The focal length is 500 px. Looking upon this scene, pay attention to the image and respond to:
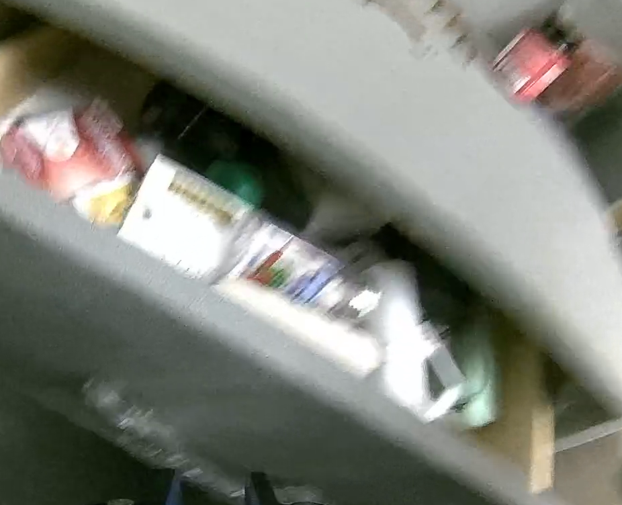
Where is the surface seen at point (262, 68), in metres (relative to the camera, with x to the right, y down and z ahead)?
(-0.022, -0.101, 0.257)

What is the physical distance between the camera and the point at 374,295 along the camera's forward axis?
33.3cm

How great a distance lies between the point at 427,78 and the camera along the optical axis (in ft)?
1.236

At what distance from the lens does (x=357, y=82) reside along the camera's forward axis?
30.3 centimetres

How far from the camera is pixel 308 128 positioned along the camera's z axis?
0.262 meters

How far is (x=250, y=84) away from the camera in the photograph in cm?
25.2

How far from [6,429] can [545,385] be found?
2.092ft

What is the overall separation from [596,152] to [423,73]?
25.5 centimetres

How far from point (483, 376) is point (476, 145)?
175 mm

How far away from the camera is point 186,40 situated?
242 millimetres

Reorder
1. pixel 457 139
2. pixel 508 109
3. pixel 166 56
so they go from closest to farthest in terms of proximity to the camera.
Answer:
pixel 166 56 → pixel 457 139 → pixel 508 109

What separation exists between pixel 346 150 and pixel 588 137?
41.3 centimetres

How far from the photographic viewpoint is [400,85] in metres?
0.337

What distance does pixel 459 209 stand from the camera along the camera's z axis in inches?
11.46

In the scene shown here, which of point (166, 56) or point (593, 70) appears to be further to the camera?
point (593, 70)

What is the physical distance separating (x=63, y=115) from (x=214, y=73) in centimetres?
12.1

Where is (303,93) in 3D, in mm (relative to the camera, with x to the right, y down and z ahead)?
(-1, -87, 263)

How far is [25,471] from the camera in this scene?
524 mm

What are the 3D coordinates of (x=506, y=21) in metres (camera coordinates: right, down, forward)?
(0.264, -0.312, 0.569)

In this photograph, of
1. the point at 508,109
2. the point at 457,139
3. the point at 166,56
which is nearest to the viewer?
the point at 166,56

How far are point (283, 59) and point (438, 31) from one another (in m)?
0.292

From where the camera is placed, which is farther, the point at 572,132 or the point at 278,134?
the point at 572,132

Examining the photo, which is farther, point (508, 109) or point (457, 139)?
point (508, 109)
